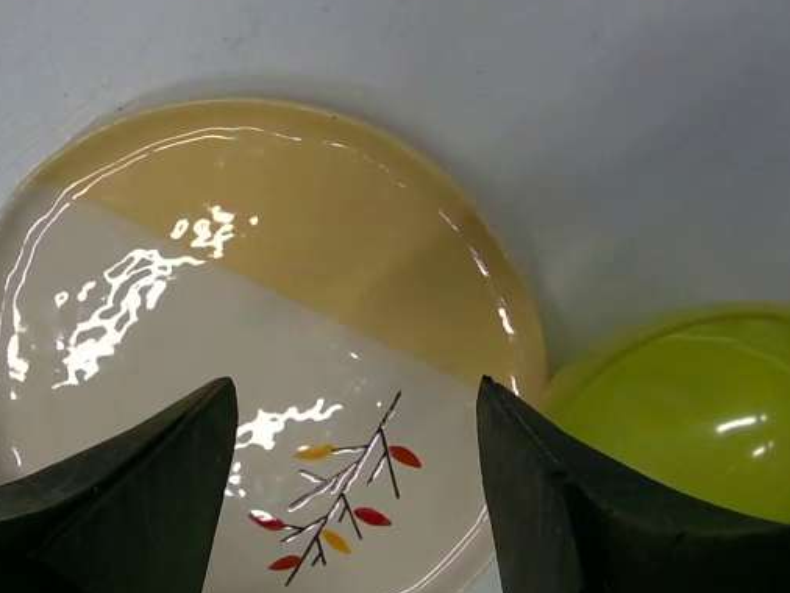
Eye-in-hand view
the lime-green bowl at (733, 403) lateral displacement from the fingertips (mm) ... 127 to the right
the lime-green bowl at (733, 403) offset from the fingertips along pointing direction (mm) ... 31
